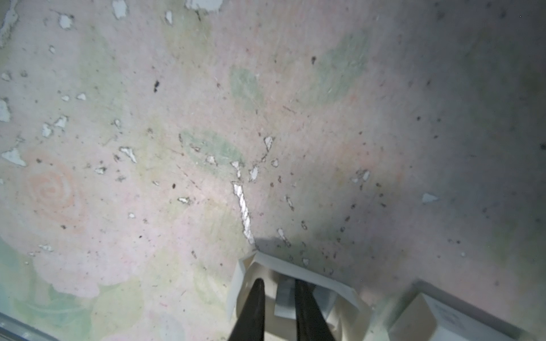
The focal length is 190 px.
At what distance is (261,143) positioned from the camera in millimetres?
92

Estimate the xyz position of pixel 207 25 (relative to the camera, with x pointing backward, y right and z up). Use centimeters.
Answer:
(-8.4, -3.1, 6.3)

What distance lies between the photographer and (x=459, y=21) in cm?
7.2

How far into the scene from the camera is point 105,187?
109mm

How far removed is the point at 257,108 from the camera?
0.291ft

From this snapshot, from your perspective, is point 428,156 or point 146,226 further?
point 146,226

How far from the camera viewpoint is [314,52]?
0.266 ft

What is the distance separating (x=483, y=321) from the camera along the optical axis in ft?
0.314

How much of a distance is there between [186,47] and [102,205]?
96 millimetres

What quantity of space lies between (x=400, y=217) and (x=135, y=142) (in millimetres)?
137

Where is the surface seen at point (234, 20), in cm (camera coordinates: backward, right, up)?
(-8.2, -1.9, 6.3)

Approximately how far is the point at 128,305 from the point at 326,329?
5.23 inches

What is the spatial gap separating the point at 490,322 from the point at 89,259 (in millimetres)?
229

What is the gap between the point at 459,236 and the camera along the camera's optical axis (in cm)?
8.9

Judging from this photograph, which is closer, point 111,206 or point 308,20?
point 308,20

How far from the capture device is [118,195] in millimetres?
109

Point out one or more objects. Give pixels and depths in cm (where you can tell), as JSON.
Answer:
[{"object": "staples", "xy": [284, 298]}, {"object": "white card tray", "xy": [331, 280], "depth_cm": 10.1}]

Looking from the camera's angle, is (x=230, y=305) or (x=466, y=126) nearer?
(x=466, y=126)
